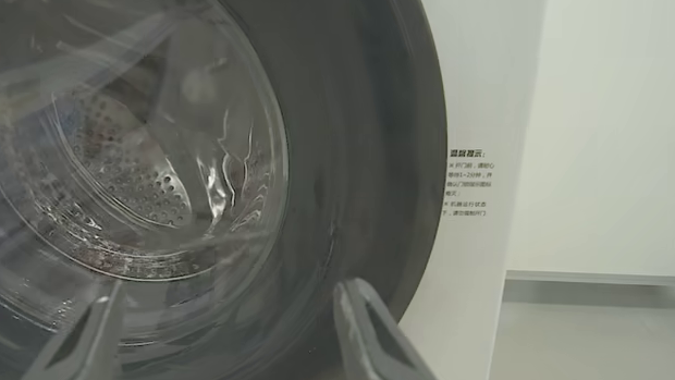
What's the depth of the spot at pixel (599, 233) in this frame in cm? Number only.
109.5
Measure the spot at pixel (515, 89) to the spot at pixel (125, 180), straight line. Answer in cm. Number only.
29.6
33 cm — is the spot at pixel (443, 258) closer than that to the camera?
No.
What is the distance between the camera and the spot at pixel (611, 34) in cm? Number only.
100.0
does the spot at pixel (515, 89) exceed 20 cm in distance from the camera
Yes.
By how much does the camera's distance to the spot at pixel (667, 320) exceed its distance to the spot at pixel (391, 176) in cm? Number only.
78.2
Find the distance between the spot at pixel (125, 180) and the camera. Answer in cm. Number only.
43.3
